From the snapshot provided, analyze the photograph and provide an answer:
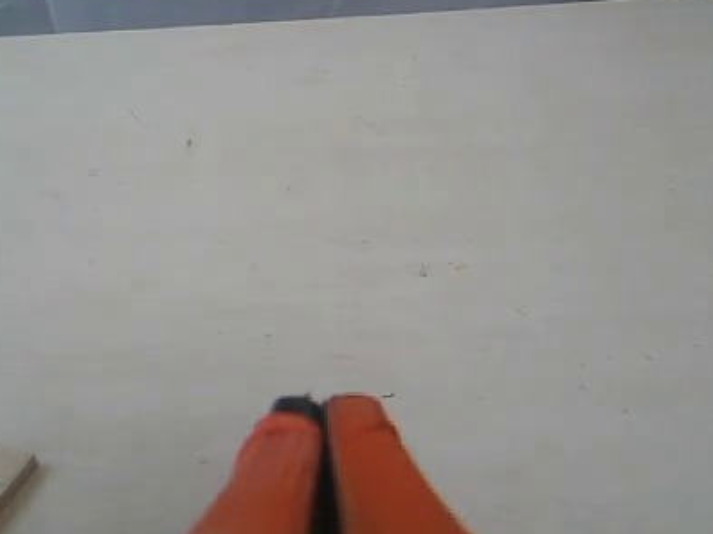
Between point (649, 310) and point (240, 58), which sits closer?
point (649, 310)

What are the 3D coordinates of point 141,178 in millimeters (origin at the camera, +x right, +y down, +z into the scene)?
(-122, -50, 497)

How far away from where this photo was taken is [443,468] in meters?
0.333

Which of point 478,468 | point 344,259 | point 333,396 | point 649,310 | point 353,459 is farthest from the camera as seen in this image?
point 344,259

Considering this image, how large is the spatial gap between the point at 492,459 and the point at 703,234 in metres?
0.176

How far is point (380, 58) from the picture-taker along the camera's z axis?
1.991 feet

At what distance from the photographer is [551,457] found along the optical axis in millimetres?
334

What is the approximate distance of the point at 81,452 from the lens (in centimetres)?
34.5

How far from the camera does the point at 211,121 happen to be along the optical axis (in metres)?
0.547

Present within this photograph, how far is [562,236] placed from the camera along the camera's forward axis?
1.437 ft

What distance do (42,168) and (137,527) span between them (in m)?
0.268

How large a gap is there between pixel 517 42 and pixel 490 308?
282 mm

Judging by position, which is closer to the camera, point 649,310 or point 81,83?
point 649,310

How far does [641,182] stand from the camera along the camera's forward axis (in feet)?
1.550

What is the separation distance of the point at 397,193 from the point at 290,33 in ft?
0.753

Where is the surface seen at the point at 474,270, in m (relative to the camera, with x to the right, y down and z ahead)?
(0.055, 0.002, 0.420)

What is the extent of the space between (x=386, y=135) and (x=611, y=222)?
145 mm

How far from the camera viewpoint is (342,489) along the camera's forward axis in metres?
0.093

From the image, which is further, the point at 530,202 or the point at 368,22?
the point at 368,22

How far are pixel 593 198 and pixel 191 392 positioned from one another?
230 mm

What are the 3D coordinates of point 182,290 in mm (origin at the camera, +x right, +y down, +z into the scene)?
(-82, 11, 419)

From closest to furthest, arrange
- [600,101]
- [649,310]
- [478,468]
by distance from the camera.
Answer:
1. [478,468]
2. [649,310]
3. [600,101]

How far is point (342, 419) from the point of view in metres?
0.108
